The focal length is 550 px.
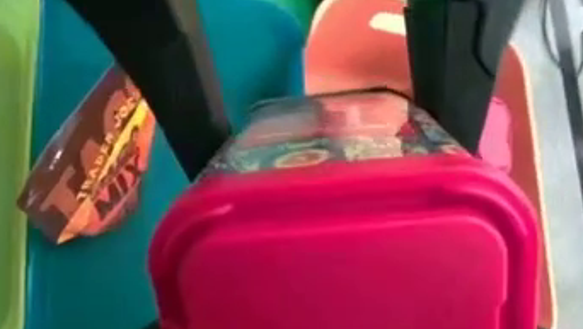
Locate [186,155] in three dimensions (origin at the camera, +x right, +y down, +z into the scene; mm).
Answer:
(-21, -2, 113)

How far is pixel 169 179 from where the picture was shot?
314 mm

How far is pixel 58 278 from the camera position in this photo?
0.896 feet

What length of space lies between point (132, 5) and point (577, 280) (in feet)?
5.77

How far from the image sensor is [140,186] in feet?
0.92

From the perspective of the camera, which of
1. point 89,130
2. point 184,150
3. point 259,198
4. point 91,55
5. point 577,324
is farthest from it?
point 577,324

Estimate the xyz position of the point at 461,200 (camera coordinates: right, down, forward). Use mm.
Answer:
(19, 4, 63)

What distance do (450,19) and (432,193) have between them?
0.06 meters

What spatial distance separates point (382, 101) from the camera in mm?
116

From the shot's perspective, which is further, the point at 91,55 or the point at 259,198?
the point at 91,55

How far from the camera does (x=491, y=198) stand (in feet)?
0.21

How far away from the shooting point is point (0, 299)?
0.26m

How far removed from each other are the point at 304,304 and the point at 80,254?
0.24 m

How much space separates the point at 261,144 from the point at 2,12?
0.25 m

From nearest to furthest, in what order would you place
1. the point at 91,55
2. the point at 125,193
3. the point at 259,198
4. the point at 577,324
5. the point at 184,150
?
the point at 259,198, the point at 184,150, the point at 125,193, the point at 91,55, the point at 577,324

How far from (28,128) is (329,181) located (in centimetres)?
21.0

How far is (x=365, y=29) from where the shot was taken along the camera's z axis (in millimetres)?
332

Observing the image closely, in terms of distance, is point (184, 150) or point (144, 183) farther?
point (144, 183)

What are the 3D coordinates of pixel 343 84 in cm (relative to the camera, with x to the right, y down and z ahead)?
(3.4, -5.2, 37.5)

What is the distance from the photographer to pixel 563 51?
1.89m

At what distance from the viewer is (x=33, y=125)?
23.2 cm

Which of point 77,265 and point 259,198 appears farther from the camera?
point 77,265
